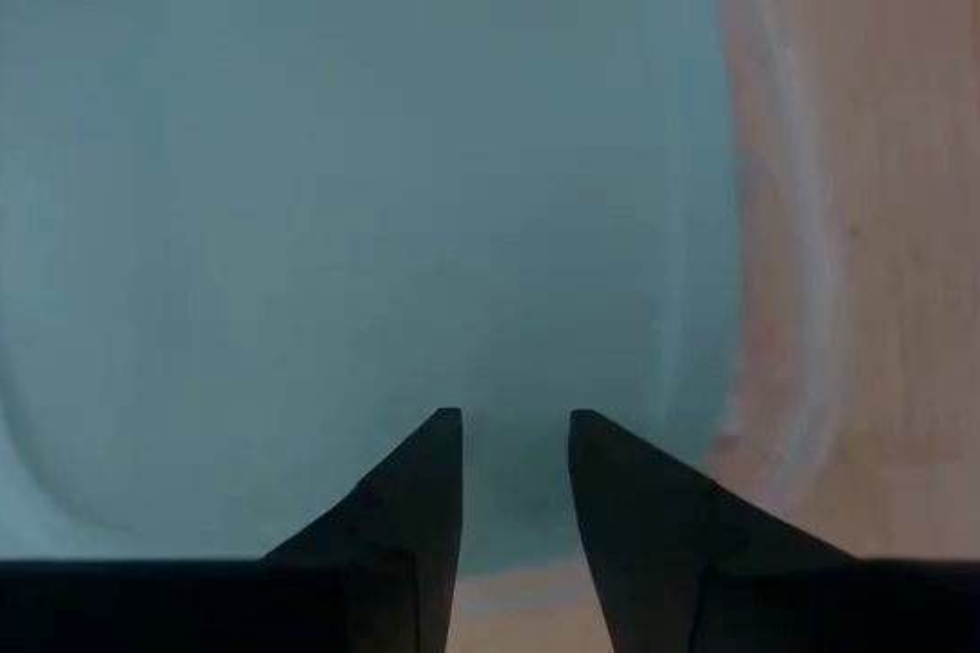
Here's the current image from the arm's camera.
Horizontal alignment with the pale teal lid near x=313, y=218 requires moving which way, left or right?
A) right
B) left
B
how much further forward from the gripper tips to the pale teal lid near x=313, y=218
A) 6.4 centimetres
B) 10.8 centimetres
A
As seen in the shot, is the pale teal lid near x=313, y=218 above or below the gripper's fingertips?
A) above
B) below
A
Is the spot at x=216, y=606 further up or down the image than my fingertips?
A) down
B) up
A
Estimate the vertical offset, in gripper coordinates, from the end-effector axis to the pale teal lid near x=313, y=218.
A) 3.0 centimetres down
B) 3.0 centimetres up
B
